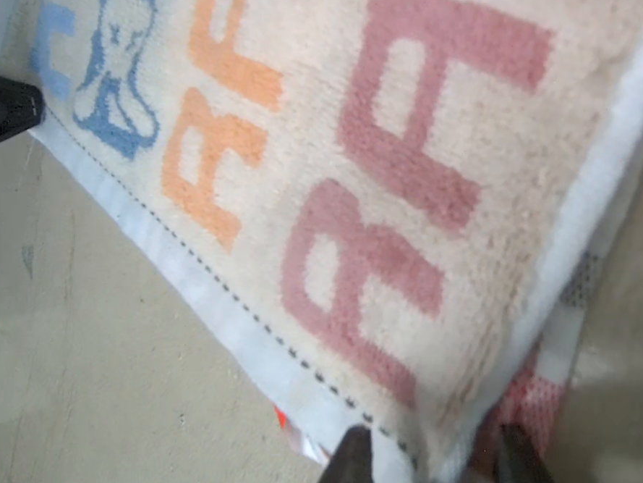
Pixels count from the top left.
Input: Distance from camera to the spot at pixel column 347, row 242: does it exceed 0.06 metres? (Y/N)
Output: Y.
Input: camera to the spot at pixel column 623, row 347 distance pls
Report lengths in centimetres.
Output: Its depth is about 7.9 centimetres.
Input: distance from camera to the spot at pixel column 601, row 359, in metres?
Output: I'd say 0.082 metres.
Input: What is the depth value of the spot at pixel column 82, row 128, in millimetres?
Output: It's 208 millimetres away.
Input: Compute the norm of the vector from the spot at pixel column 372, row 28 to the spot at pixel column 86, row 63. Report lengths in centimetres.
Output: Close to 14.1 centimetres.
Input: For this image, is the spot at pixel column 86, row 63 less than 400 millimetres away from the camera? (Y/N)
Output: Y.
